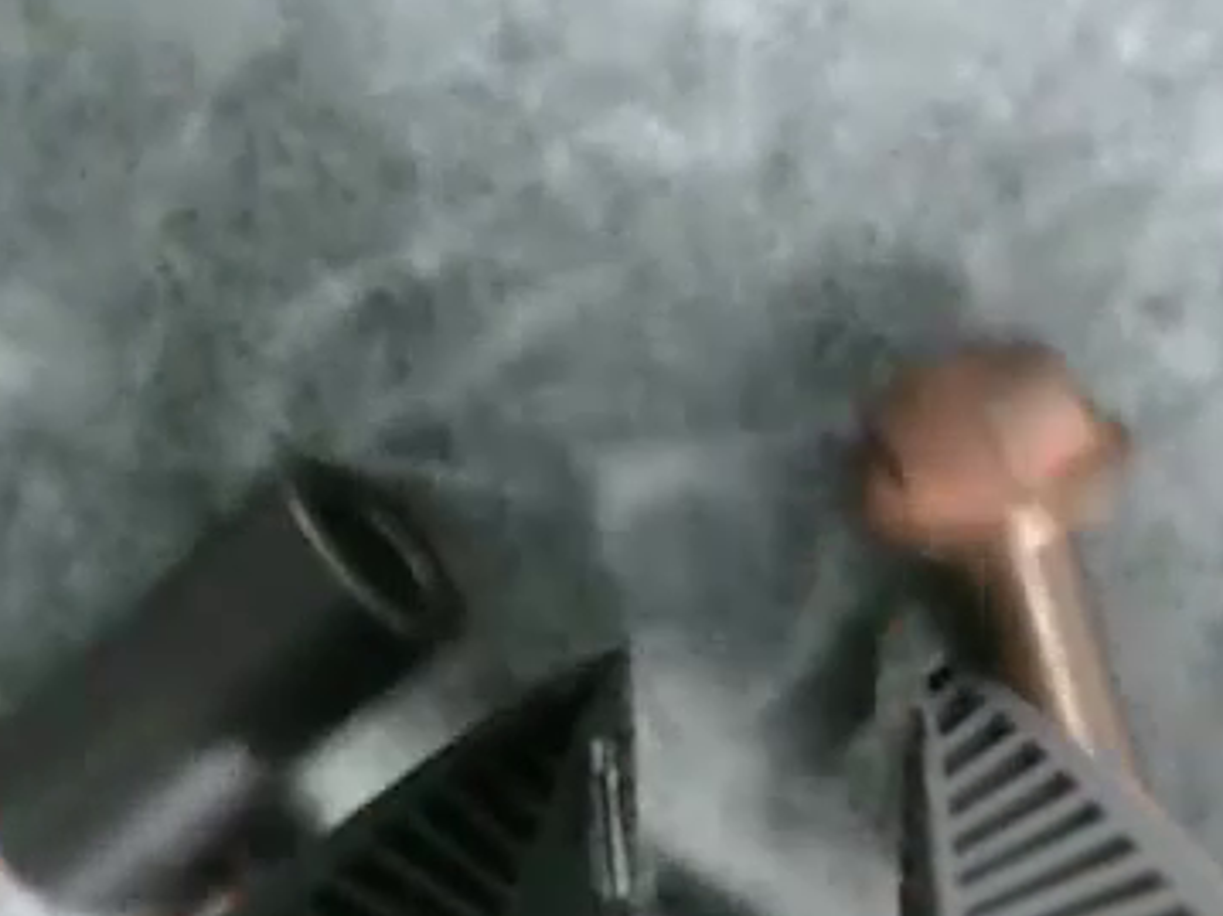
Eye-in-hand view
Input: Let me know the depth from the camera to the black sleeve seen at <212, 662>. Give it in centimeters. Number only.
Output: 10.3
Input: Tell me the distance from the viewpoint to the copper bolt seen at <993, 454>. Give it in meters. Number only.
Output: 0.109
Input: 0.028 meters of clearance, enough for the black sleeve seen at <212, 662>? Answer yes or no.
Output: yes
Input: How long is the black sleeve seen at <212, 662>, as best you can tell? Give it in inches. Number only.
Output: 1.5
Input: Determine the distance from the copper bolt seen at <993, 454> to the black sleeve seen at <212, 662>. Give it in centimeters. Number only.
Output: 5.5
